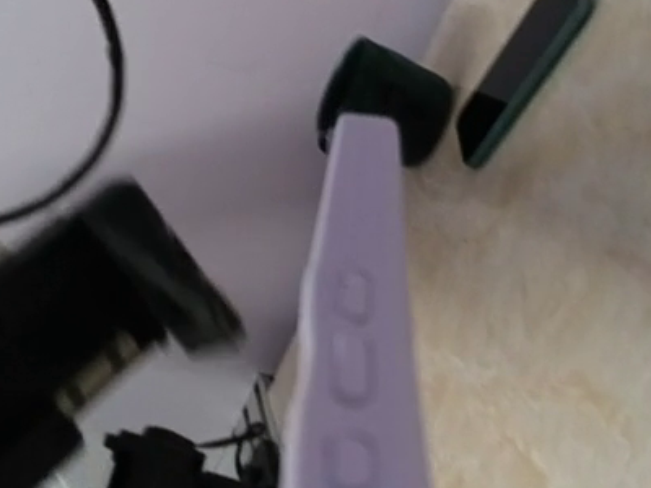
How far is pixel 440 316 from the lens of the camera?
1.798 ft

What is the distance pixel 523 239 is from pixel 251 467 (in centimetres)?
40.5

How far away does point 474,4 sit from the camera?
70.2cm

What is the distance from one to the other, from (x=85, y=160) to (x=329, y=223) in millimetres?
727

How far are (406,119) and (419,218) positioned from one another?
0.261 ft

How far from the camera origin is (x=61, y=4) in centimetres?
73.8

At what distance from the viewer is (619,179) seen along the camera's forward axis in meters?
0.410

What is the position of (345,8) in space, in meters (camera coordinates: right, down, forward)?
(0.019, -0.229, 0.789)

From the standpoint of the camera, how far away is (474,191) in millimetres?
566

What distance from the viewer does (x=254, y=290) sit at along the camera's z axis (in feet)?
2.831

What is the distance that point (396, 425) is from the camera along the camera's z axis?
0.071 meters

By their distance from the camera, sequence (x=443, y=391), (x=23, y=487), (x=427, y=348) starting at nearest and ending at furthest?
(x=23, y=487) < (x=443, y=391) < (x=427, y=348)

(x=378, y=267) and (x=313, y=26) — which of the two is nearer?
(x=378, y=267)

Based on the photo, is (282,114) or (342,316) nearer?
(342,316)

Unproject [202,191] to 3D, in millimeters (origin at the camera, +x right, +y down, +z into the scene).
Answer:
(-122, -52, 819)

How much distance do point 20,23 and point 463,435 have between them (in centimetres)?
55.2

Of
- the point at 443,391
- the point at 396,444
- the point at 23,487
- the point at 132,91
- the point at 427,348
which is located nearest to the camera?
the point at 396,444

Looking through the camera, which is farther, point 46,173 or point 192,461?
point 46,173

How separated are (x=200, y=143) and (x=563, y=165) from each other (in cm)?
42.8

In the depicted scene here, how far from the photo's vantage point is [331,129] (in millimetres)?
673

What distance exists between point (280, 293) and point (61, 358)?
585 millimetres

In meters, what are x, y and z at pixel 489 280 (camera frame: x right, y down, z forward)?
(0.100, 0.023, 0.503)

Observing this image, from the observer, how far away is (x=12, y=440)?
270 millimetres
